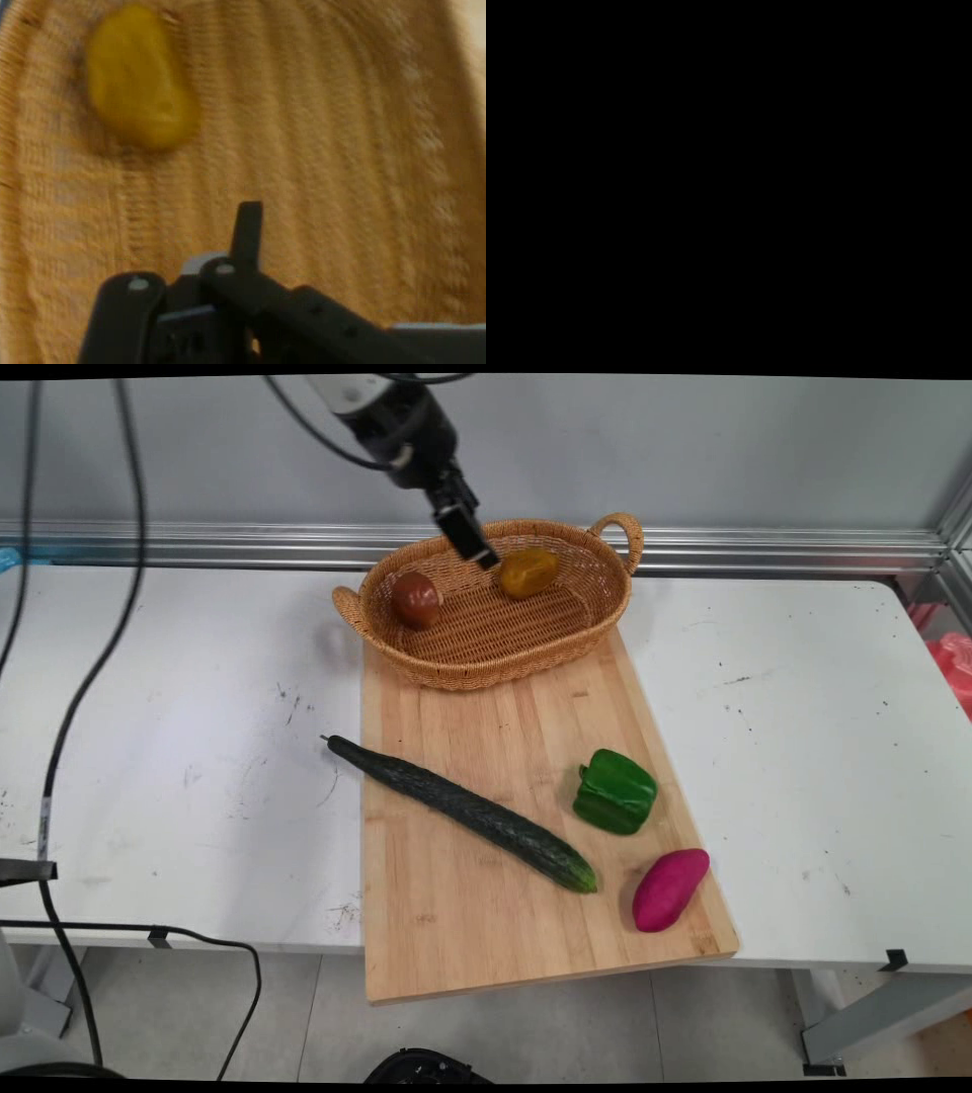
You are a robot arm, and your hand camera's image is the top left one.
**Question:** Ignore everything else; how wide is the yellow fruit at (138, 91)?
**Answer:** Just about 5.6 centimetres.

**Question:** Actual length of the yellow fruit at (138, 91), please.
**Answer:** Around 8.5 centimetres, longest side.

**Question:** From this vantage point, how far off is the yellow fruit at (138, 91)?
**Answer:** About 36.8 centimetres.

